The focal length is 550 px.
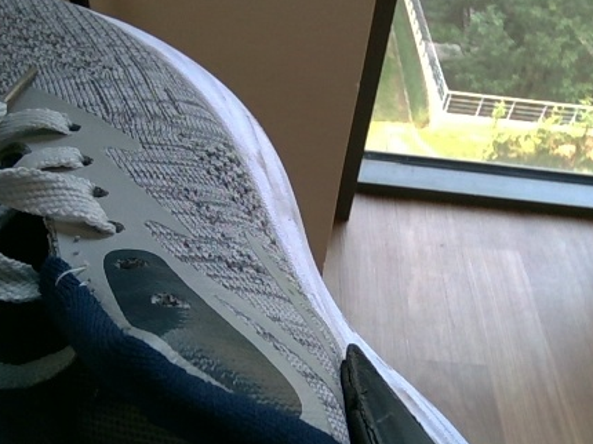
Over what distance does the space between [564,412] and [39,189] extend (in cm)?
99.4

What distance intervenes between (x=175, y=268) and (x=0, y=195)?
0.111 ft

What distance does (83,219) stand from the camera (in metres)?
0.09

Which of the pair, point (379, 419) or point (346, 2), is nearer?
point (379, 419)

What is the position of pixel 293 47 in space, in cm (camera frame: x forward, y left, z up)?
(46.5, 0.3, 14.6)

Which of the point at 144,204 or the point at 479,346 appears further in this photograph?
the point at 479,346

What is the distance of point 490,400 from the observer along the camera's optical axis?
0.90m

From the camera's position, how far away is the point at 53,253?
0.295 ft

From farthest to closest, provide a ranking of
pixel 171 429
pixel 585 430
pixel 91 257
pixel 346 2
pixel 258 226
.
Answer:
pixel 585 430 > pixel 346 2 > pixel 258 226 > pixel 91 257 > pixel 171 429

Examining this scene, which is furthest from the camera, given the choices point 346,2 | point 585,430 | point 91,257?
point 585,430

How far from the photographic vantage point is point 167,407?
63 mm

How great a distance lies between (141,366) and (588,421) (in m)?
1.01

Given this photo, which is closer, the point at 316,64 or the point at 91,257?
the point at 91,257

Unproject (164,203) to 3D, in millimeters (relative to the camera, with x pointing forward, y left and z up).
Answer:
(108, 26, 4)

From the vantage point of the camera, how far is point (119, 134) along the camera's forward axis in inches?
5.01

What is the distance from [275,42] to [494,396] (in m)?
0.72

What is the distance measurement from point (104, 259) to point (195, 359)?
0.03 m

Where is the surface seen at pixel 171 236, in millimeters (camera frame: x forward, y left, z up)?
(98, 22, -3)

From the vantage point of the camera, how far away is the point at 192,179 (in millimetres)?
118

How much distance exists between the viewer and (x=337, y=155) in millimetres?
529

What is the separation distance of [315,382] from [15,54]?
12.5cm

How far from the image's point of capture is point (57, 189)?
0.09m

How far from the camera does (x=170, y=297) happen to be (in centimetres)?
8.1
